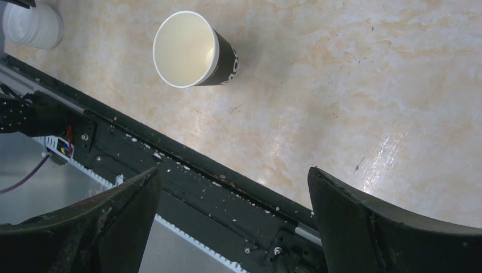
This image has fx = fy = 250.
- The gripper needs to line up with the coffee cup at pixel x=193, y=48; what side-to-side move does that take? Reply in plain English.
- Should be 0.06 metres to the left.
- Give the along-axis distance from the fingertip plane to the coffee cup at pixel x=193, y=48. Reply in plain English.
- That'd be 0.25 metres.
